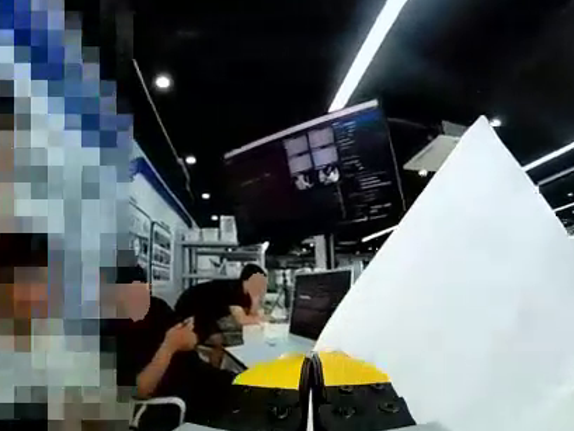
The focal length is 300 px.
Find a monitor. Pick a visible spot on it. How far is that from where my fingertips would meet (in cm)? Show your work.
Where the fingertips would meet: at (334, 340), depth ≈ 12.8 cm
Monitor: at (319, 177), depth ≈ 87.4 cm
Forward = object depth - fingertip depth = 87.4 - 12.8 = 74.6 cm
Right of the fingertips ≈ 1.6 cm
Down from the fingertips ≈ -18.3 cm
Distance = √(forward² + right² + down²) = √(74.6² + 1.6² + (-18.3)²) = 76.8 cm
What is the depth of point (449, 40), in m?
1.923
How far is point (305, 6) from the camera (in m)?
1.753
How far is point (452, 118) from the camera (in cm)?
295.9
